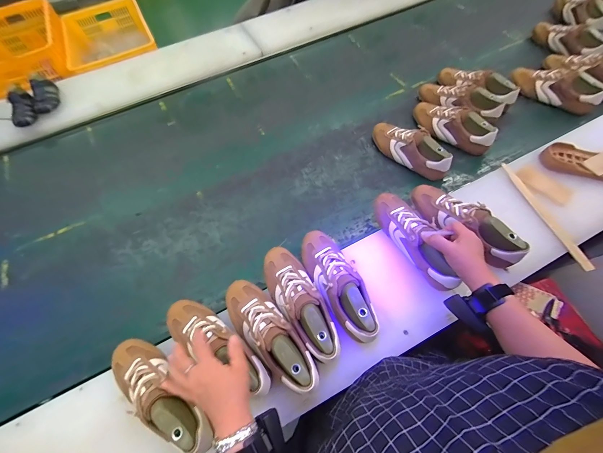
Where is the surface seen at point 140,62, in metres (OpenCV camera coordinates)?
(-0.609, -0.617, 1.015)

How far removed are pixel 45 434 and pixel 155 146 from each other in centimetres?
78.3

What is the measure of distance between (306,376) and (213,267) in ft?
1.146

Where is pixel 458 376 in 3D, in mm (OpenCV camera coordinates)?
(154, 147, 264)

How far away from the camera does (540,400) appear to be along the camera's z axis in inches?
8.36

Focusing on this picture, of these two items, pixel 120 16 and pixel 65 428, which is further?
pixel 120 16

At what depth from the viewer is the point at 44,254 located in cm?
73.4

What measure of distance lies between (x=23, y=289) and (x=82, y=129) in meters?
0.575

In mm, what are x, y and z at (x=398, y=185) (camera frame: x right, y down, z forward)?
(279, -119, 775)

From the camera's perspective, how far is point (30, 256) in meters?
0.731

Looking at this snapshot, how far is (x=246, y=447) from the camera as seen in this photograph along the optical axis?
34.1 centimetres

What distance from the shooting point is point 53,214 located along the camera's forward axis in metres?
0.808

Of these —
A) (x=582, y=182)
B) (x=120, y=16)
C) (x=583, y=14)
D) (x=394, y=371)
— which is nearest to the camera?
(x=394, y=371)

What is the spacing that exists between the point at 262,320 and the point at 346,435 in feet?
0.898

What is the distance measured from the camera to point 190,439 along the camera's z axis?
419 mm

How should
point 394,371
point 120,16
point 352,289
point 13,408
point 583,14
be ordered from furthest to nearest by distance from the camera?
point 120,16 → point 583,14 → point 13,408 → point 352,289 → point 394,371

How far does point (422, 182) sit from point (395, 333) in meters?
0.452

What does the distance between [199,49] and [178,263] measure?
0.862m

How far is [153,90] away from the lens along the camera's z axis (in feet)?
3.352

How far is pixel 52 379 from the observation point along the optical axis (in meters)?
0.589

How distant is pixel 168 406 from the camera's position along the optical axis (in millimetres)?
434

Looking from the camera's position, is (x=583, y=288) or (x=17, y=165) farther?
(x=17, y=165)

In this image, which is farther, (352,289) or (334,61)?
(334,61)
